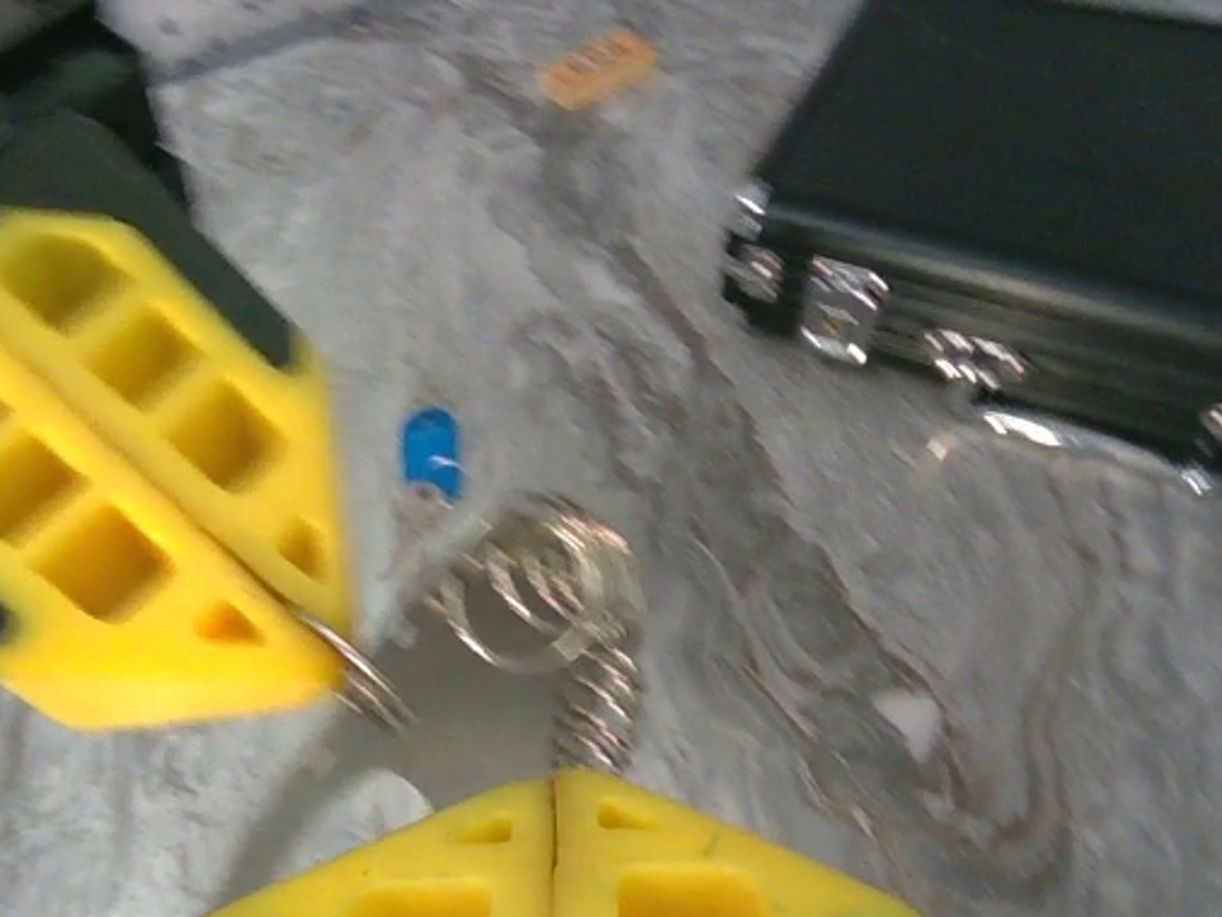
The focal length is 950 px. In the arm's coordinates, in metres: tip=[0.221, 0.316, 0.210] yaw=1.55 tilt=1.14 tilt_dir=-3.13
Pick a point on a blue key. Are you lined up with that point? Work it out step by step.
Blue key: at (431, 453)
Where the gripper would land if it went straight down: below the picture
Gap right in the picture ≈ -0.056 m
Gap up in the picture ≈ 0.208 m
Picture right, in the arm's axes = (cos(yaw), sin(yaw)) = (cos(1.55), sin(1.55)) = (0.021, 1.000)
Picture up, in the arm's axes = (-sin(yaw), cos(yaw)) = (-1.000, 0.021)
Move = gap right * picture right + gap up * picture up = -0.056 * (0.021, 1.000) + 0.208 * (-1.000, 0.021) = (-0.209, -0.052) m
Target = tip + move = (0.221, 0.316) + (-0.209, -0.052) = (0.012, 0.264) m
Distance to move = sqrt((-0.209)^2 + (-0.052)^2) = 0.215 m
Lined up (within 0.02 m)? 0.215 >= 0.02, so no
